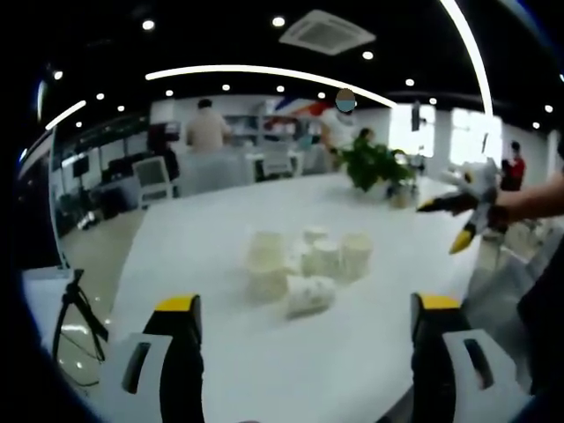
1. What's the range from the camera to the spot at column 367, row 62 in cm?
287.2 centimetres
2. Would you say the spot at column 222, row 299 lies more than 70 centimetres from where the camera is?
No
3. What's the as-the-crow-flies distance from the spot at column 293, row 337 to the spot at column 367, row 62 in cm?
464.3 centimetres
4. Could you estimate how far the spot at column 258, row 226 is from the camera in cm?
62.8 centimetres
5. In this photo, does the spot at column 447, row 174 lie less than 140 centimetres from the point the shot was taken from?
No
